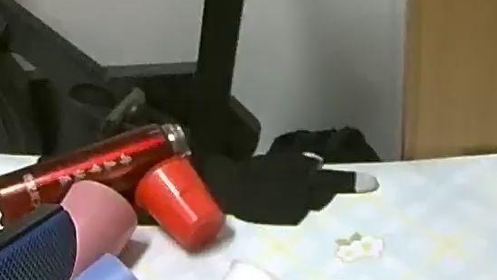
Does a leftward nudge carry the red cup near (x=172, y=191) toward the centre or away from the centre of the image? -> Away from the centre
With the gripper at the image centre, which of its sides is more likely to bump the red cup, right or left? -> Left
